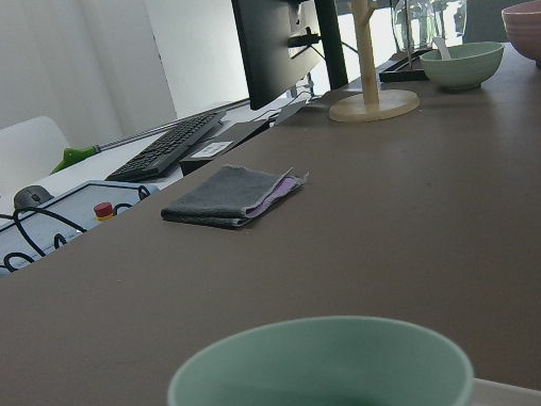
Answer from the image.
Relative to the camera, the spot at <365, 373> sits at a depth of 0.17 m.
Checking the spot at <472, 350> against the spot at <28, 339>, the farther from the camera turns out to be the spot at <28, 339>.
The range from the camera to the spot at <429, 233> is 0.42 m.
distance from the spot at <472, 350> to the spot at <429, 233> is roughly 0.15 m
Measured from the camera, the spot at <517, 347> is 0.28 m away.
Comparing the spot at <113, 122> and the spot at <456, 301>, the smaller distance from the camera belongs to the spot at <456, 301>.
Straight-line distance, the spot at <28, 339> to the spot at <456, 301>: 0.33 m.
